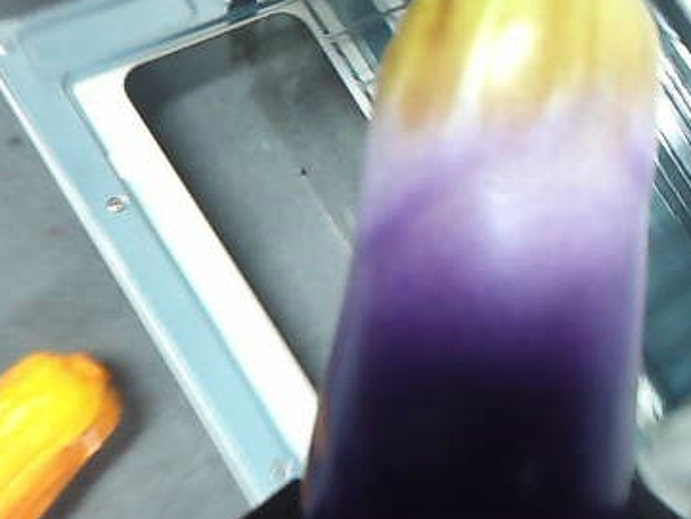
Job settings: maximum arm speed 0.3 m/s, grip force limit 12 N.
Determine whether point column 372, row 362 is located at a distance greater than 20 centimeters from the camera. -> No
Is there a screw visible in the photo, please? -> Yes, there is.
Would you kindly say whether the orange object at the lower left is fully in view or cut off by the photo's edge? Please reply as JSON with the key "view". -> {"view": "cut off"}
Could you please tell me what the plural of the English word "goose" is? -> Geese
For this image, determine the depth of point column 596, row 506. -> 8.6 centimeters
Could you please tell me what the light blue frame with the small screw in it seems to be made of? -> It seems to be made of painted metal.
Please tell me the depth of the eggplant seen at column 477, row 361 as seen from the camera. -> 8.5 centimeters
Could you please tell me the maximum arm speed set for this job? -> 0.3 m/s
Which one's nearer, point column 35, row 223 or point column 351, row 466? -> Point column 351, row 466
